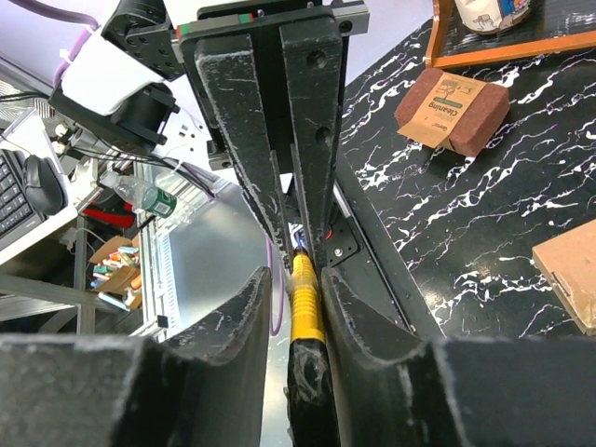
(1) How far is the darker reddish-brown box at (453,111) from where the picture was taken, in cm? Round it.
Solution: The darker reddish-brown box at (453,111) sits about 55 cm away.
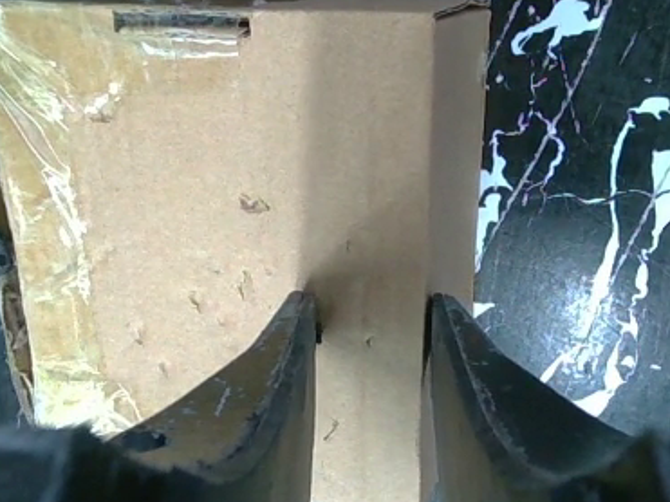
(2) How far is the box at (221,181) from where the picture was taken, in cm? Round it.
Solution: The box at (221,181) sits about 14 cm away.
